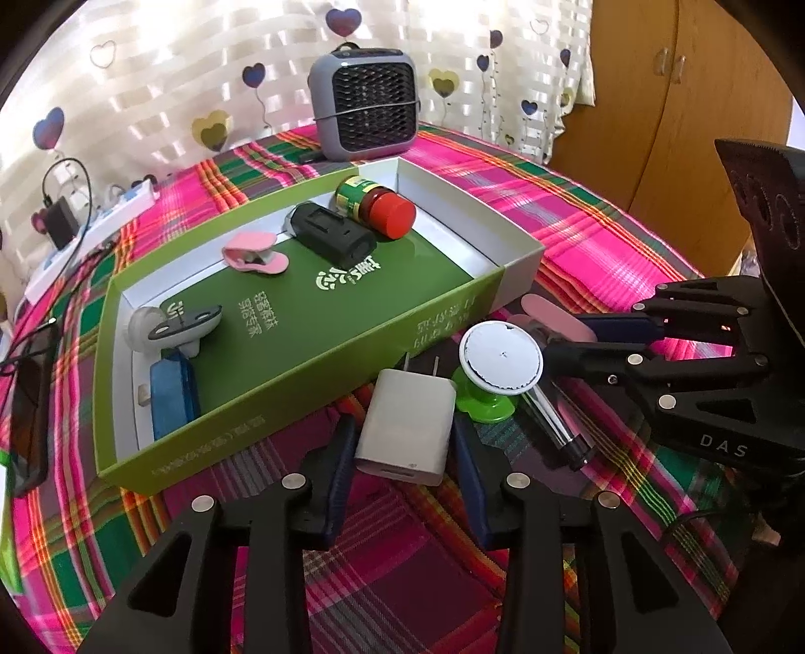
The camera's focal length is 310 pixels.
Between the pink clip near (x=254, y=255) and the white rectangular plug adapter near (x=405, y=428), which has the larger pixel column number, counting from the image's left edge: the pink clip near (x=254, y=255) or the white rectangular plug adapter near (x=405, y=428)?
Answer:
The white rectangular plug adapter.
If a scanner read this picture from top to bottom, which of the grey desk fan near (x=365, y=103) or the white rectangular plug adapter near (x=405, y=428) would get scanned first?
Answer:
The grey desk fan.
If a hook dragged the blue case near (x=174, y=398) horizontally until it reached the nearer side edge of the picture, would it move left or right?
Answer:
Left.
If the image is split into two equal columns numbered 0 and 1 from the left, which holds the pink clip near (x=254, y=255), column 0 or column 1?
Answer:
Column 0.
